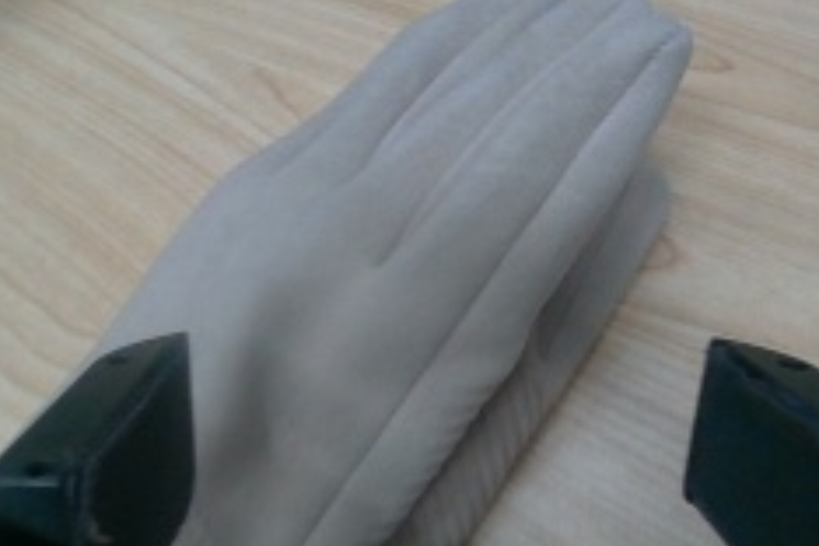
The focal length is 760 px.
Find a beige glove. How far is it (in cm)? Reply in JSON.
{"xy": [358, 274], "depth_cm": 14.4}
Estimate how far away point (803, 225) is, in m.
0.17
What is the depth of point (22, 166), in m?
0.24
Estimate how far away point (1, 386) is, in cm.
19.3
